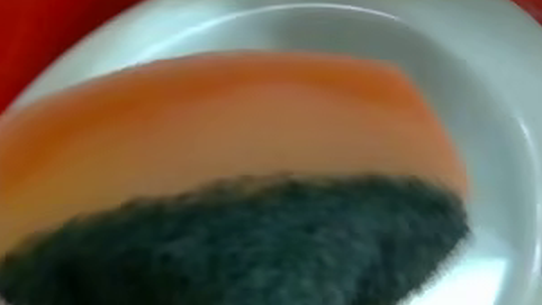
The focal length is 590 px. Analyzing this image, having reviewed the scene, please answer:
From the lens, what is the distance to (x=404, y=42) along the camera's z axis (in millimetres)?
151

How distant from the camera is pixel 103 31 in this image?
4.94 inches

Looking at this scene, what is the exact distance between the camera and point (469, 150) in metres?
0.168

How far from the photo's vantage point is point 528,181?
175 millimetres

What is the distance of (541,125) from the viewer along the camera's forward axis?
0.555 ft

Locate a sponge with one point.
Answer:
(220, 219)

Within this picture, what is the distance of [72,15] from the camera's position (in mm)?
124

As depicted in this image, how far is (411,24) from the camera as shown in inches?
5.89

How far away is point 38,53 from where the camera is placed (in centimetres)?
12.4
